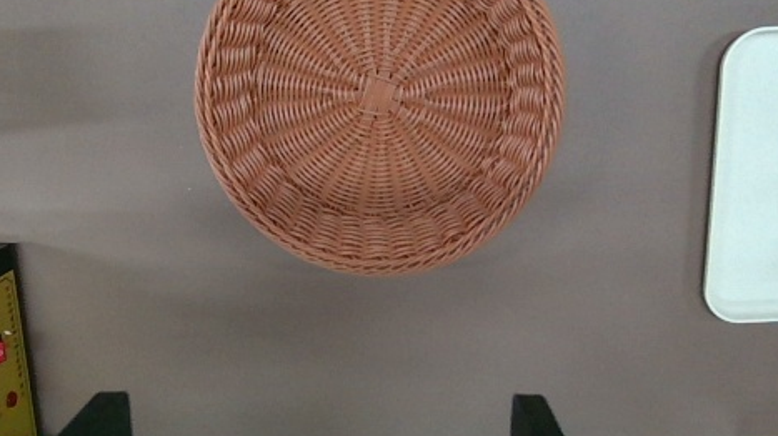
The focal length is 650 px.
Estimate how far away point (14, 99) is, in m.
0.578
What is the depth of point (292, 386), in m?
0.634
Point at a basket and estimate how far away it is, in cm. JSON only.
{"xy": [379, 70], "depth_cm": 54.8}
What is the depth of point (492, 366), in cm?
62.3
